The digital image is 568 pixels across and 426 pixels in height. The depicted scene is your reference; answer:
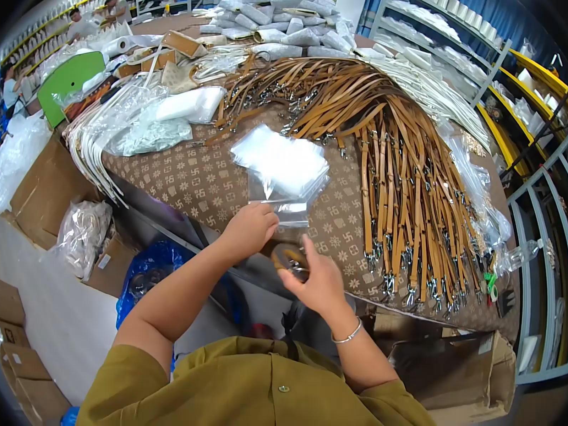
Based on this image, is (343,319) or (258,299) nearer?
(343,319)

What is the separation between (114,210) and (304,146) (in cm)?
104.2

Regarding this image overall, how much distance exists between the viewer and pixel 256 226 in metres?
0.35

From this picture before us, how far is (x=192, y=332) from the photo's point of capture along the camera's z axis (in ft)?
1.42

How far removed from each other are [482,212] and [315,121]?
0.64m

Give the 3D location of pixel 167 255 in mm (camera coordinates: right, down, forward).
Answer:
(-573, 206, 957)

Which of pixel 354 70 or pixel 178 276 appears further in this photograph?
pixel 354 70

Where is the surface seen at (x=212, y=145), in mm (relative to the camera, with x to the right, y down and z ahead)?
(-185, -174, 524)

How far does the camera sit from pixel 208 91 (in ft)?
1.86

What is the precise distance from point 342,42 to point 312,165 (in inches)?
37.53

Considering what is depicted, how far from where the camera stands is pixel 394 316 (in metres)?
0.79

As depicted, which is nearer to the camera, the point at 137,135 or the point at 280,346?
the point at 280,346

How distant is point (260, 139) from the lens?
1.693 ft

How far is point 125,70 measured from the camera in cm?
65.8

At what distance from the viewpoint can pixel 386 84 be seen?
614mm

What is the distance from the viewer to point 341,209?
0.48m

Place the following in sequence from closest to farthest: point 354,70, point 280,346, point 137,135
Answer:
point 280,346, point 137,135, point 354,70

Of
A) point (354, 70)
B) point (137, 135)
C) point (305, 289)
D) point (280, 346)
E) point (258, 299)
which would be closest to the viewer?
point (305, 289)

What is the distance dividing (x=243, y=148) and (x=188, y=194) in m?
0.17

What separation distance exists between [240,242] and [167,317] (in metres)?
0.16

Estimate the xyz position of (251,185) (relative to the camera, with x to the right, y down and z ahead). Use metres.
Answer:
(-0.072, -0.061, 0.478)

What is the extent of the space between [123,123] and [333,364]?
35.23 inches

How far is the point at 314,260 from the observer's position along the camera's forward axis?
344 millimetres
